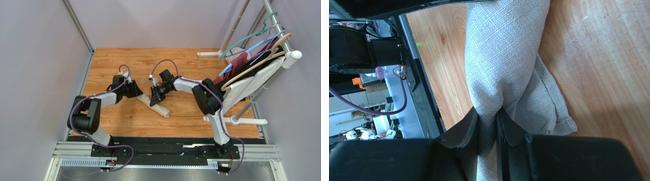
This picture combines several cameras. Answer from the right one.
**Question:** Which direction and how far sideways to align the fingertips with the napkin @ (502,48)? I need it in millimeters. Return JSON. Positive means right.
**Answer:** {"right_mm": 10}

